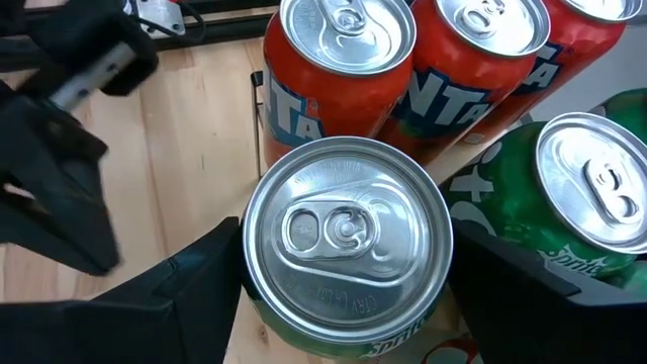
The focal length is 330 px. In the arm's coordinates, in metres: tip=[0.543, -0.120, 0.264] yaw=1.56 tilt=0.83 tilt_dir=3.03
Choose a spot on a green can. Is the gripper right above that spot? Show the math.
Green can: at (349, 243)
Spot straight below the gripper: (353, 235)
Error right in the picture ≈ -0.005 m
Error up in the picture ≈ -0.008 m
Picture right, in the arm's axes = (cos(yaw), sin(yaw)) = (cos(1.56), sin(1.56)) = (0.011, 1.000)
Picture up, in the arm's axes = (-sin(yaw), cos(yaw)) = (-1.000, 0.011)
Move = error right × picture right + error up × picture up = -0.005 × (0.011, 1.000) + (-0.008) × (-1.000, 0.011) = (0.008, -0.005) m
Target = tip + move = (0.543, -0.120) + (0.008, -0.005) = (0.551, -0.125) m
Length of the move = √(0.008² + (-0.005)²) = 0.009 m
Lined up (within 0.02 m)? 0.009 < 0.02, so yes
